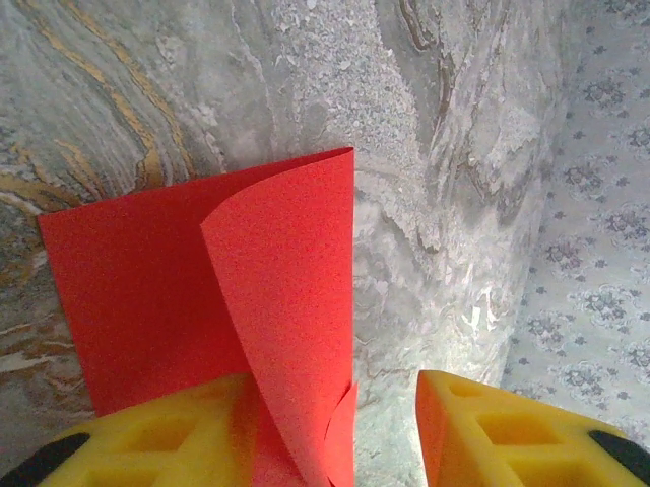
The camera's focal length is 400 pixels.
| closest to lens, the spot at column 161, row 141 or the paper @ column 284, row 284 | the spot at column 161, row 141 |
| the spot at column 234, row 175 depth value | 10.1 cm |
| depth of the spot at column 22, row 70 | 6.5 cm |
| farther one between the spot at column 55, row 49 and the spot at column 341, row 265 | the spot at column 341, row 265 |
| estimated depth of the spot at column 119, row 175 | 8.1 cm |
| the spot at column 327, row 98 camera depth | 12.8 cm |
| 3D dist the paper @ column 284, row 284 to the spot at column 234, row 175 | 3.7 cm |
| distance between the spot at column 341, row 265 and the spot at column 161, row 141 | 8.3 cm |
